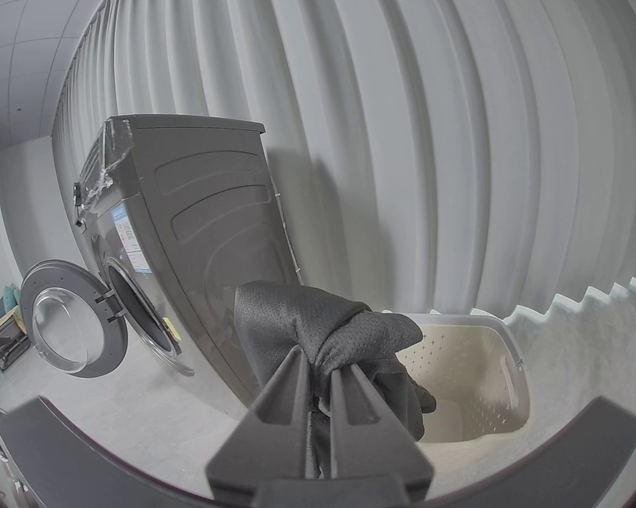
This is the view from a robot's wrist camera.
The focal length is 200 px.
**Report the depth value at pixel 444,259. A rough figure will do.**
approximately 66 cm

**Between pixel 141,160 and pixel 425,69, what's closest to the camera?**
pixel 141,160

**Distance of pixel 260,201 from the lens? A rough figure will do.**
approximately 50 cm

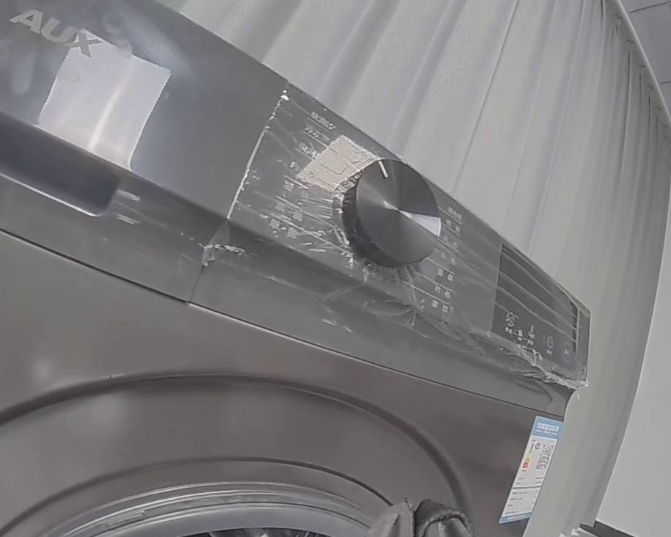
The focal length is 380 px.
**Report the depth value at pixel 611,58. A rough figure will do.**
approximately 158 cm

**Between pixel 427,118 and pixel 539,29, what's closest to the camera?**
pixel 427,118

**Distance of pixel 324,27 from the lens? A rough figure will do.**
approximately 81 cm

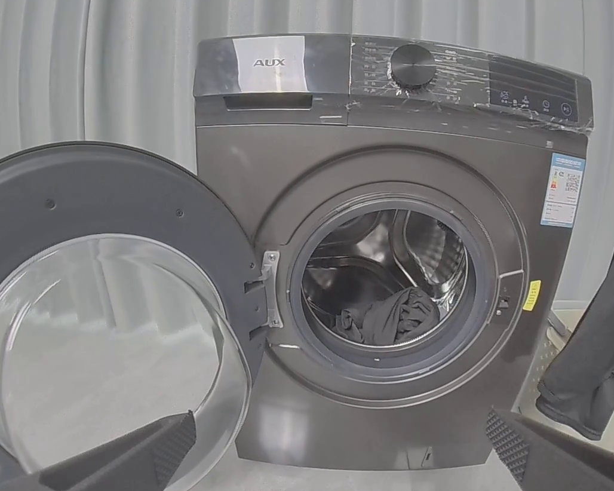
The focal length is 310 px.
**Report the depth value at pixel 378,468. A rough figure will do.**
approximately 60 cm

**Between pixel 472,343 and pixel 85,184, what's closest to the camera?**
pixel 85,184

**Distance of pixel 352,386 from the lens? A rough figure will do.**
approximately 53 cm

